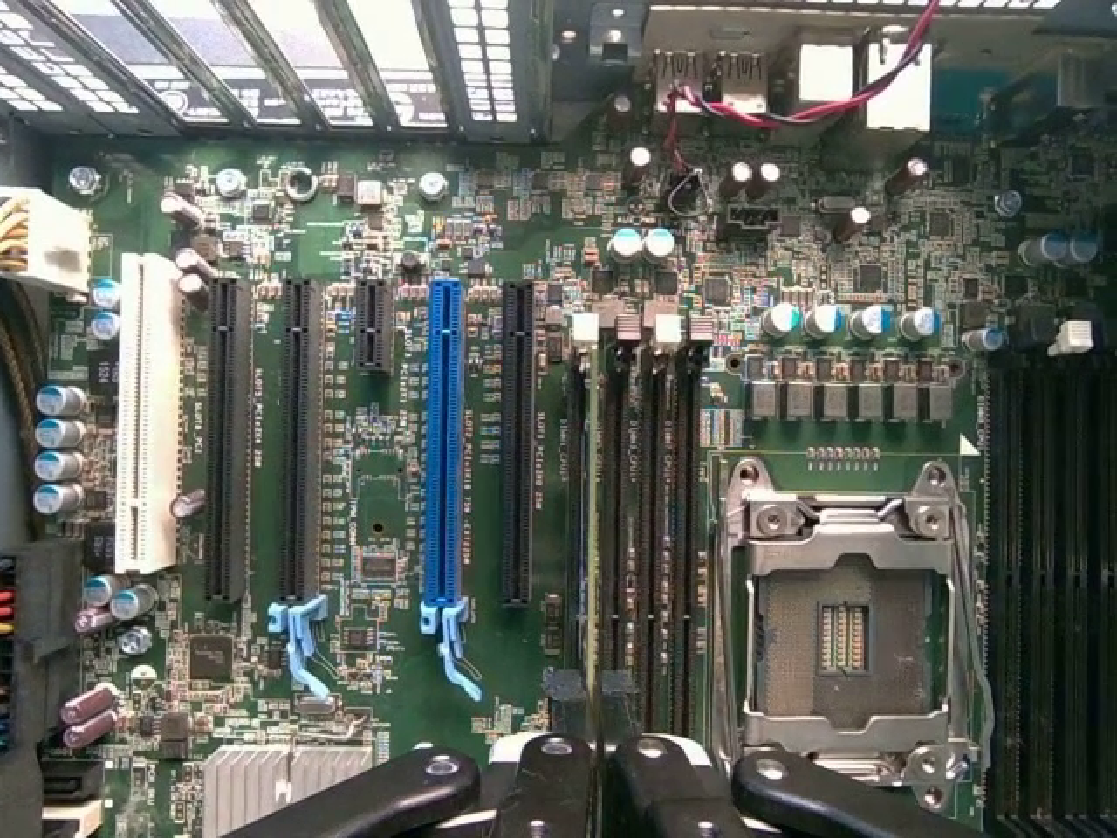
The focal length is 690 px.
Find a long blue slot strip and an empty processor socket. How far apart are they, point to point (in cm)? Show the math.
Long blue slot strip: pixel (444, 439), depth: about 19.2 cm
Empty processor socket: pixel (845, 611), depth: about 19.9 cm
Offset across the image: about 12.6 cm
Depth offset = 19.9 - 19.2 = 0.7 cm
Distance = sqrt(offset across the image^2 + depth offset^2) = sqrt(12.6^2 + 0.7^2) = 12.6 cm
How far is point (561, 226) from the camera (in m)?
0.20
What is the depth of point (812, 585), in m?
0.20
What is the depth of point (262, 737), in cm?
19.7
